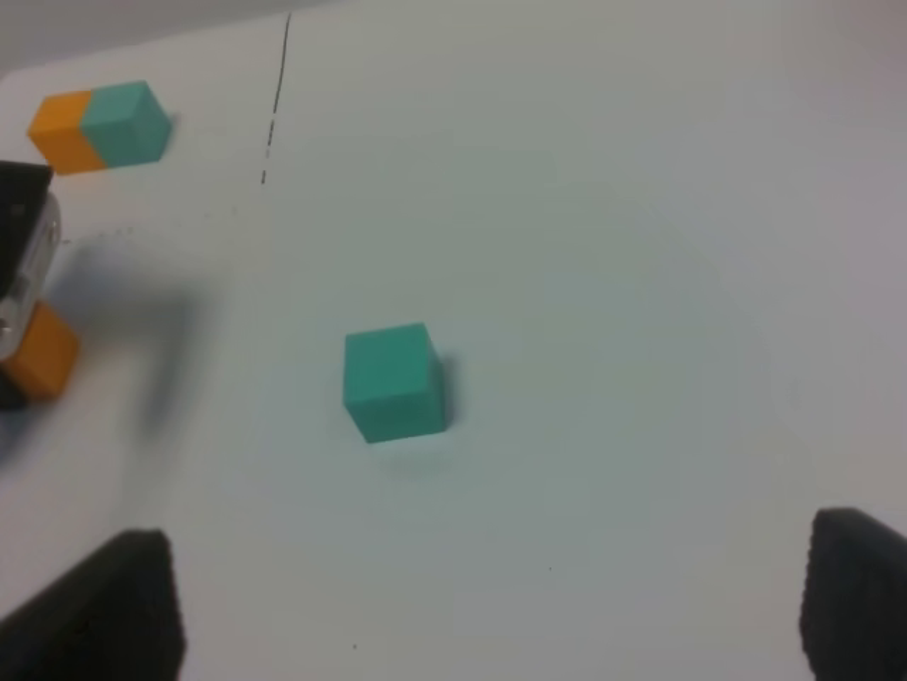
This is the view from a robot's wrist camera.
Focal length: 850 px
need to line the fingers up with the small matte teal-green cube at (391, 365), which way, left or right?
left

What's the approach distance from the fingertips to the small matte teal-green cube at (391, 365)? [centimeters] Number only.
27.4

